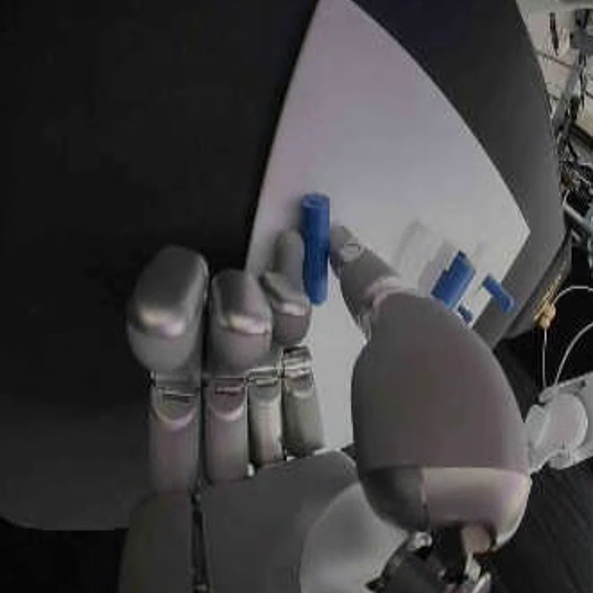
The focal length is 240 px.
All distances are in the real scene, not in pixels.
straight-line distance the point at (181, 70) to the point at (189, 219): 0.05 meters.
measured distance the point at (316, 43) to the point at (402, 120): 0.06 meters.
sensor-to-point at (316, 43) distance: 0.08 meters.
